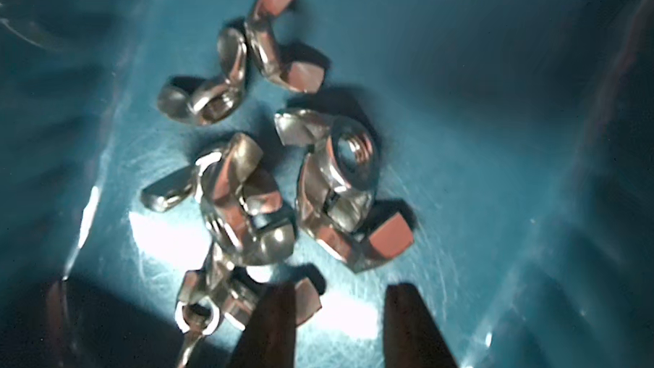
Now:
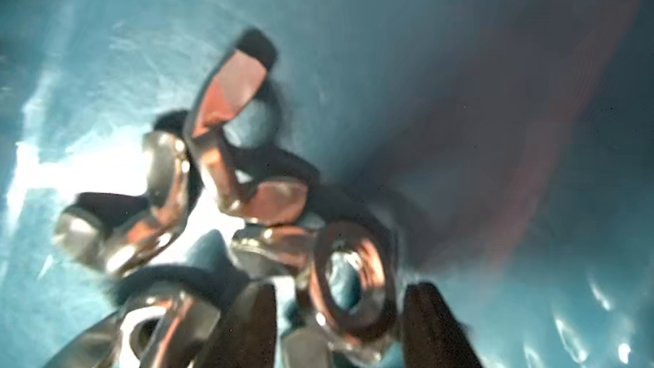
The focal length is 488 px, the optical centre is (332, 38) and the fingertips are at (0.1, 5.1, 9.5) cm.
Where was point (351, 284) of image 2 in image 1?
[352, 158]
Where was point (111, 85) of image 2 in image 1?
out of view
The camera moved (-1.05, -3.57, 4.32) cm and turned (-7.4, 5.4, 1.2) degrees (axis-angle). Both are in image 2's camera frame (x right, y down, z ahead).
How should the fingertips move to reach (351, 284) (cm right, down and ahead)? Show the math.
Same point in image 1: (352, 158)
Lens distortion: small
With the camera's turn undone = (352, 158) rotated by (7.4, -5.4, -1.2) degrees = (308, 93)
Shift in y = 93 - 284 = -191 px
Pixels from centre = 93 - 38 = 55 px
Depth = (focal length · move down - pixels from centre · move ahead) / shift = (488 · (-3.57) - 55 · 4.32) / (-191) = (-1742.16 - 237.6) / (-191) = -1979.76 / (-191) = 10.4 cm
Right of the camera ≈ 0.4 cm
Down from the camera ≈ 4.9 cm
From the fingertips = (right, down, depth) - fingertips = (0.4, 4.9, 10.4) - (0.1, 5.1, 9.5) = (0.3, -0.2, 0.9) cm
Between the fingers? maybe
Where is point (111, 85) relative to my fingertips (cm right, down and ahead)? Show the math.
Same point in image 1: out of view, so can't triangulate
Depth by eye ≈ 9.4 cm
Right of the camera = (x - centre x) · depth / focal length = (111 - 332) · 9.4 / 488 = -4.3 cm
Down from the camera = (y - centre y) · depth / focal length = (85 - 38) · 9.4 / 488 = 0.9 cm
From the fingertips = (right, down, depth) - fingertips = (-4.3, 0.9, 9.4) - (0.1, 5.1, 9.5) = (-4.4, -4.2, -0.1) cm
Between the fingers? no
